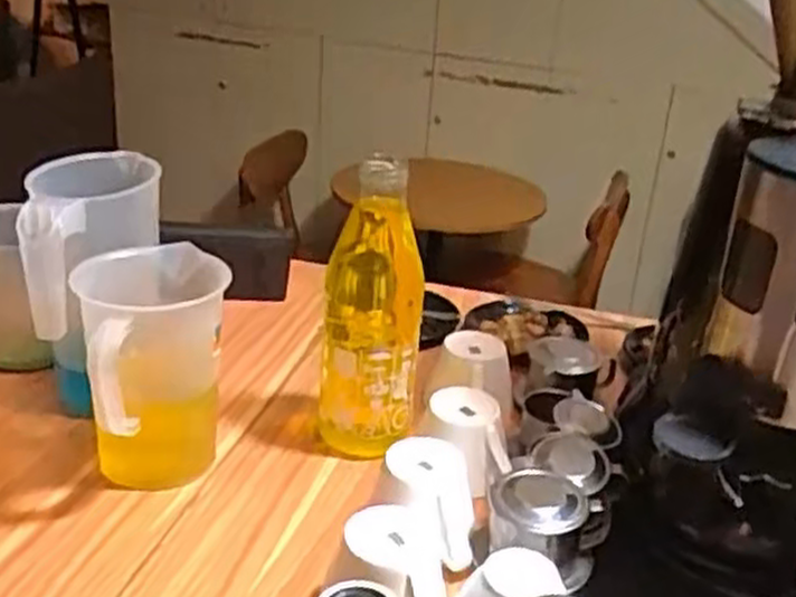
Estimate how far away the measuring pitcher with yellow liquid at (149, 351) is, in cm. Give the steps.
Opposite edges: (149, 246), (149, 490)
Actual size ≈ 20.0 cm
Size in pixels = 490 - 246 = 244 px
Focal length ≈ 890 px
Distance = focal length · actual size / size in pixels = 890 · 20.0 / 244 = 73.0 cm
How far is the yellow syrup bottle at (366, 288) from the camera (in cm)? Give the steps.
Opposite edges: (381, 155), (366, 458)
Actual size ≈ 26.2 cm
Size in pixels = √((381 - 366)² + (458 - 155)²) = 303 px
Distance = focal length · actual size / size in pixels = 890 · 26.2 / 303 = 77.0 cm
